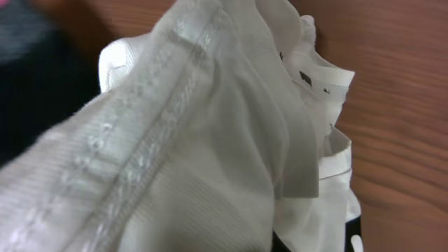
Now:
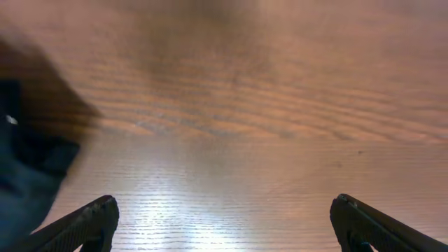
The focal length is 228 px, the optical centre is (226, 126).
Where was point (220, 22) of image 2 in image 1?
[392, 46]
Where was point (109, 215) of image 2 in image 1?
on the gripper
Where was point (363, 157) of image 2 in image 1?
out of view
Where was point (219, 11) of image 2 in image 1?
[394, 32]
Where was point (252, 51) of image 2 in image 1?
[437, 90]
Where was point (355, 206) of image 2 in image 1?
on the gripper
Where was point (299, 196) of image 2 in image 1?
out of view
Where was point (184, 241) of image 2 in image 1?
out of view
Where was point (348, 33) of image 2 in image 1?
out of view
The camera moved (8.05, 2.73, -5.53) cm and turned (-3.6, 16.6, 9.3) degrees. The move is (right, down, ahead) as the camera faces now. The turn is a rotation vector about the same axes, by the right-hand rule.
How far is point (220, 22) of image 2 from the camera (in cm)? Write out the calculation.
In image 1: (392, 46)
Lens distortion: small
Without the rotation = (392, 46) rotated by (3.6, -16.6, -9.3) degrees = (296, 24)
Disparity in x = 296 - 220 = 76 px
Pixels from centre = 296 - 226 = 70 px
Depth = (focal length * move right - pixels from centre * move ahead) / disparity = (228 * 8.05 - 70 * (-5.53)) / 76 = (1835.4 - (-387.1)) / 76 = 2222.5 / 76 = 29.2 cm
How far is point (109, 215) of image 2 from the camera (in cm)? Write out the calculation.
In image 1: it moves with the camera, so can't triangulate
Depth ≈ 8.9 cm
